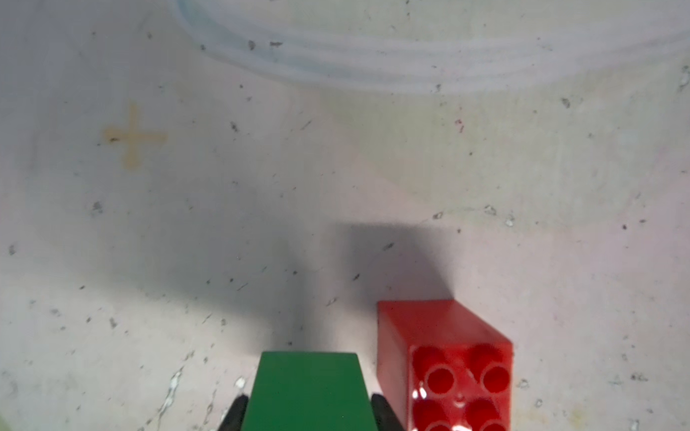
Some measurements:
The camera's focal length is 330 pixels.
<question>What's the distance from my viewpoint to the green brick @ (310, 406) in millimetres?</question>
<answer>roughly 79 mm</answer>
<question>I'd like the distance from the camera to the spot at pixel (375, 154). I need it in millimetres.</question>
<answer>roughly 133 mm</answer>
<question>Camera-to-spot at pixel (637, 377) range in millimetres?</question>
<answer>roughly 155 mm</answer>
<question>How much is the distance from the green brick @ (310, 406) to the spot at pixel (306, 42) in millimetres?</question>
<answer>roughly 114 mm</answer>
<question>depth of the spot at pixel (306, 42)
I need it in millimetres.</question>
<answer>roughly 126 mm</answer>
<question>Quick one: depth of the spot at pixel (214, 112) in millimetres?</question>
<answer>roughly 124 mm</answer>
<question>What depth would a depth sensor at the camera report for the spot at pixel (466, 176) in millimetres?</question>
<answer>roughly 138 mm</answer>
